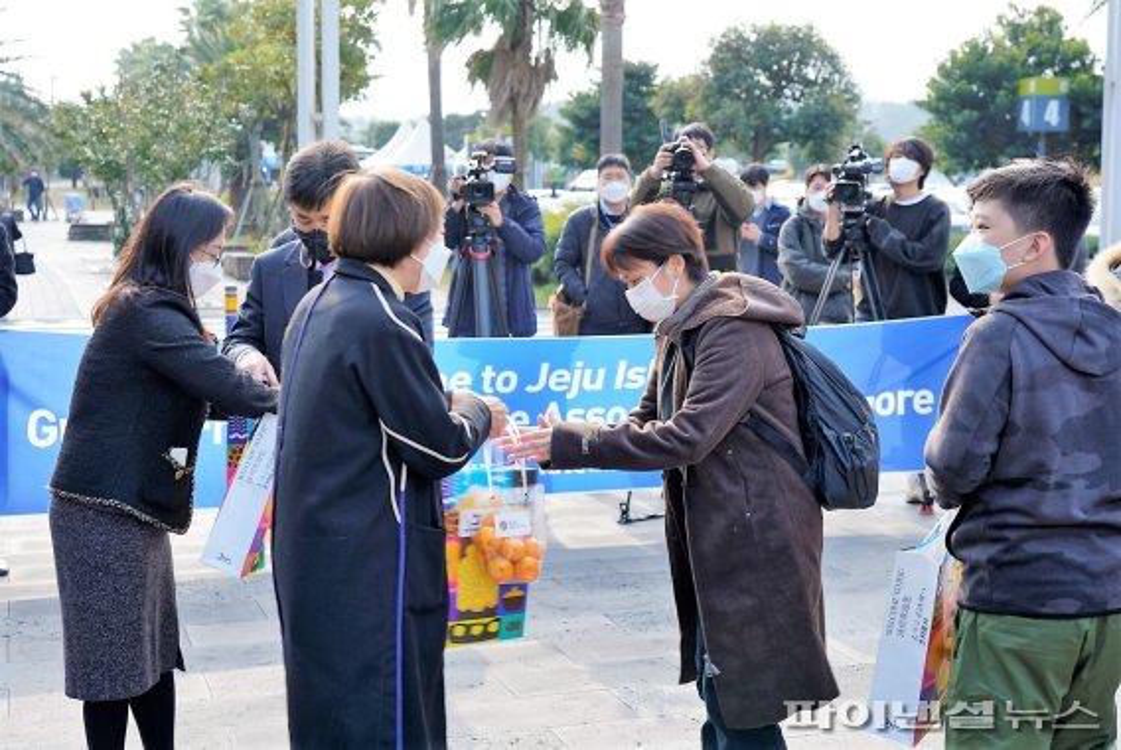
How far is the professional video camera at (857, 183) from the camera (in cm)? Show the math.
Edges: (858, 144), (829, 202)
Actual span ≈ 35.6 cm
Apparent span = √((858 - 829)² + (202 - 144)²) = 65 px
Focal length ≈ 1430 px
Distance from the camera = focal length · actual span / apparent span = 1430 · 35.6 / 65 = 783.2 cm
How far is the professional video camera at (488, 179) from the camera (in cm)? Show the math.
Edges: (497, 155), (475, 208)
Actual span ≈ 30.6 cm
Apparent span = √((497 - 475)² + (208 - 155)²) = 57 px
Distance from the camera = focal length · actual span / apparent span = 1430 · 30.6 / 57 = 767.7 cm
